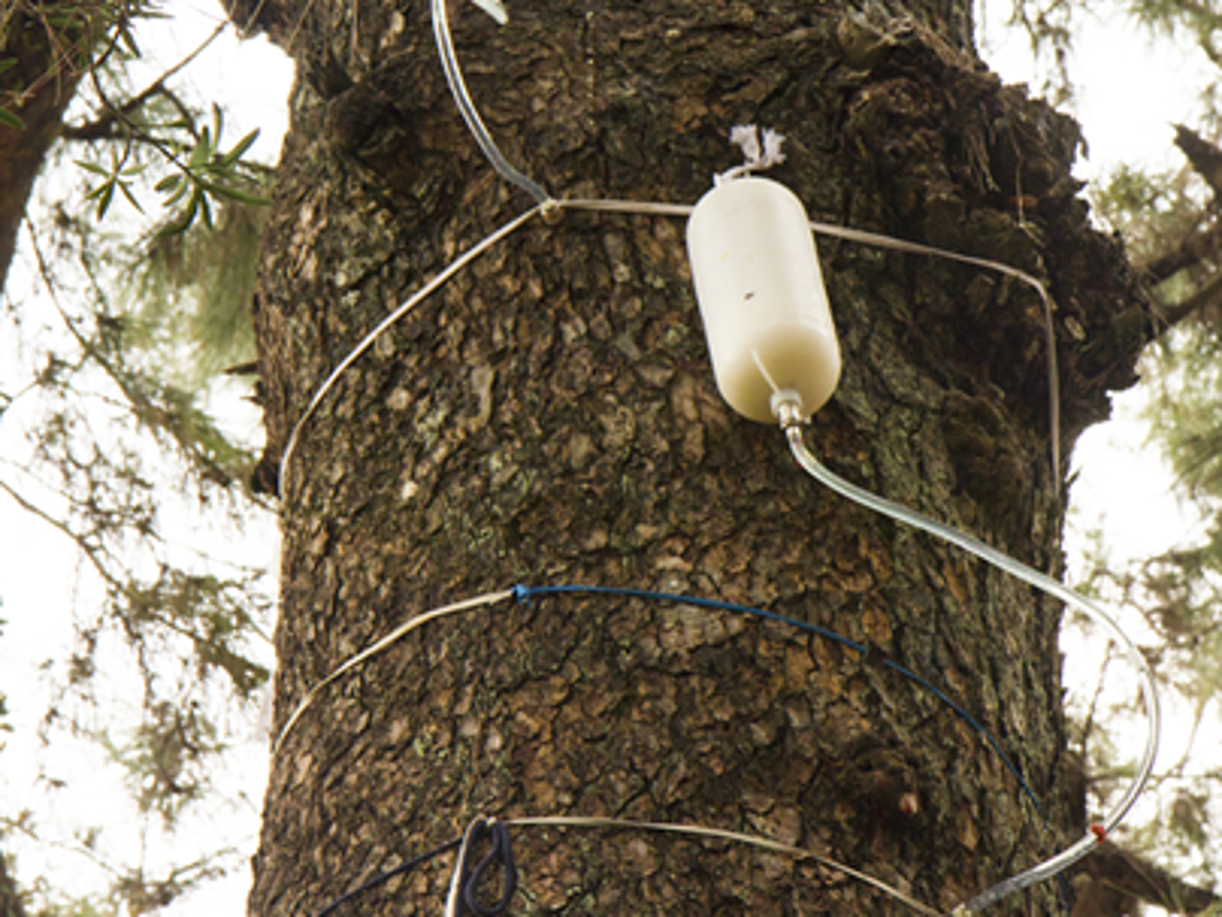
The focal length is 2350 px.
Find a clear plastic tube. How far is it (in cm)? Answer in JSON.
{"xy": [1042, 585], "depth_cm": 163.7}
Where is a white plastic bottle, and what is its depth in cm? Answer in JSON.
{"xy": [763, 298], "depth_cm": 162.0}
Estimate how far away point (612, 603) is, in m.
1.606
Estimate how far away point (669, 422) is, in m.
1.678
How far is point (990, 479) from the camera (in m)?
1.811
